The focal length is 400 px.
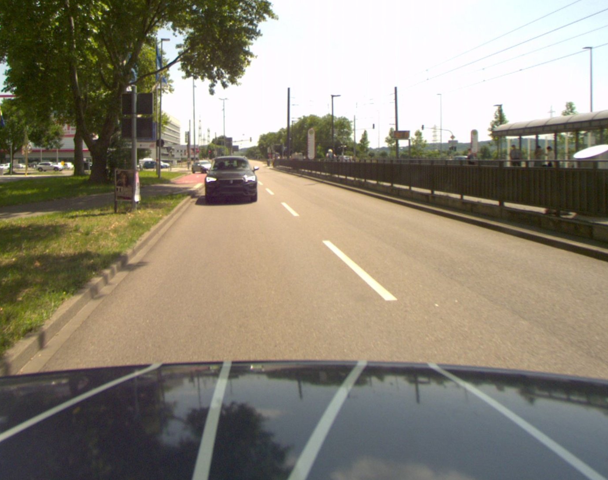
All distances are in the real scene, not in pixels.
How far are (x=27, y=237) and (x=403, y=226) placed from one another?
8.04 meters

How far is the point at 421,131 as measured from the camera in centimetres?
8108

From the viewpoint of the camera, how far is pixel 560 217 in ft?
25.4

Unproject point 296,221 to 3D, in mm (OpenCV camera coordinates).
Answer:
(-289, -500, 10537)

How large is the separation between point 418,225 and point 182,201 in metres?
7.89

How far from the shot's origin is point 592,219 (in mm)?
7167

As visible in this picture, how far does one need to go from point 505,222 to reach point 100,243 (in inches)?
308

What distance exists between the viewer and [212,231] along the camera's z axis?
351 inches

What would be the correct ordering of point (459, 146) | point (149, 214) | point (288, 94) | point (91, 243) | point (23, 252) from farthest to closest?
point (459, 146), point (288, 94), point (149, 214), point (91, 243), point (23, 252)

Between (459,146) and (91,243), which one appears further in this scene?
(459,146)

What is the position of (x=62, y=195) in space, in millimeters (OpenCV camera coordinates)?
(-10019, -1674, 14982)

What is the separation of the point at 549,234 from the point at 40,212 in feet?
42.5

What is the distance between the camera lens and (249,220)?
1062cm

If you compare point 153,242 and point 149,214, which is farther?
point 149,214

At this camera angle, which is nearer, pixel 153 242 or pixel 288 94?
pixel 153 242

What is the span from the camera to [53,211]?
1175 centimetres

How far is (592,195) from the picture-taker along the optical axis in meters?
7.07

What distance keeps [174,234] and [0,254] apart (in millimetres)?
3535

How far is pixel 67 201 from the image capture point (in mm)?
14120

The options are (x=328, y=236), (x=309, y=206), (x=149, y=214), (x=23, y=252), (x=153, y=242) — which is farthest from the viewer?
(x=309, y=206)

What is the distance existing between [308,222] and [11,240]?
6.61 meters

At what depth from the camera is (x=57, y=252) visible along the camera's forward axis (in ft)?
19.7

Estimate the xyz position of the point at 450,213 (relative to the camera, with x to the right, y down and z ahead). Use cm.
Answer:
(347, -76, 1081)
